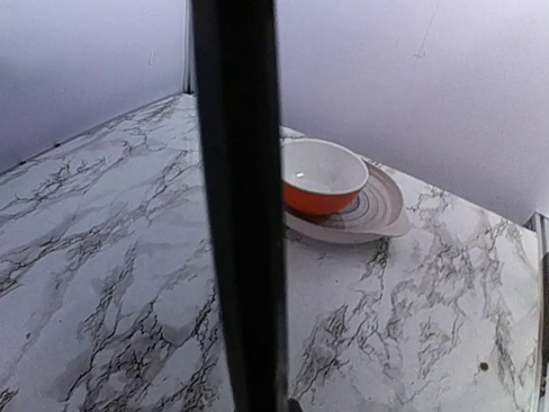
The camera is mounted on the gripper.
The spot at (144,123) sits 618 millimetres from the camera.
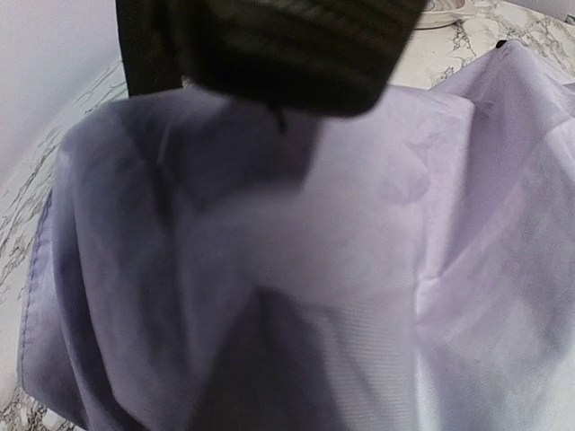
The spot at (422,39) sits 274 millimetres from the camera.
